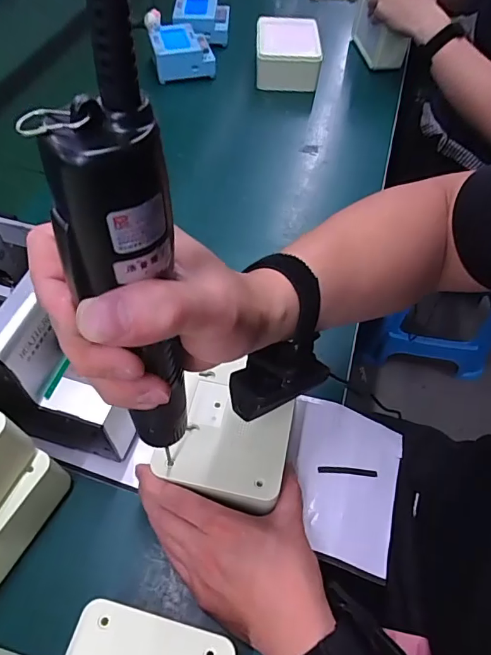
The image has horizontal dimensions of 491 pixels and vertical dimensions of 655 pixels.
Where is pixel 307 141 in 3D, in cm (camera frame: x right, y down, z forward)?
(9.5, -27.2, 70.0)

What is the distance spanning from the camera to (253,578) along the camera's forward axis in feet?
0.950

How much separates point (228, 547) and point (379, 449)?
185 millimetres

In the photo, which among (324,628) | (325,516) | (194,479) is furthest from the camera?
(325,516)

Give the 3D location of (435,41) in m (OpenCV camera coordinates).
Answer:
(0.285, -0.418, 0.708)

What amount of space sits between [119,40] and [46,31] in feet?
4.031

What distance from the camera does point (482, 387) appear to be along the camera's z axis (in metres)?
1.257

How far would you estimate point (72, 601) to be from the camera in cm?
34.5

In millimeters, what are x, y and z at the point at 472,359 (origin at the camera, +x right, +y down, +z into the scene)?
(626, 99, 1233)

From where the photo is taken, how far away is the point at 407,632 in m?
0.408

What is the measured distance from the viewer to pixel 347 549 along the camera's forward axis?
35.8cm

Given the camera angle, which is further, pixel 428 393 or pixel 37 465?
pixel 428 393

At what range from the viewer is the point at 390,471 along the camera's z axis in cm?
40.8

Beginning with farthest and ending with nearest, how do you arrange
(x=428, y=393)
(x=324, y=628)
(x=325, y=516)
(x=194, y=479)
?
(x=428, y=393) > (x=325, y=516) > (x=194, y=479) > (x=324, y=628)

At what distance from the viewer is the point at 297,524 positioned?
0.332 m

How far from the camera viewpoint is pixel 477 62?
69.7 centimetres

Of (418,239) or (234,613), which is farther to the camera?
(418,239)

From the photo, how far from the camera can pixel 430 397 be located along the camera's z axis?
50.36 inches

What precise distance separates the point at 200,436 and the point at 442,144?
798mm

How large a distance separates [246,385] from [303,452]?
144mm

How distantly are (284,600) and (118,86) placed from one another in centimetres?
29.6

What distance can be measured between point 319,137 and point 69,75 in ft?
1.636

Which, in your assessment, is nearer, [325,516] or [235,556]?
[235,556]
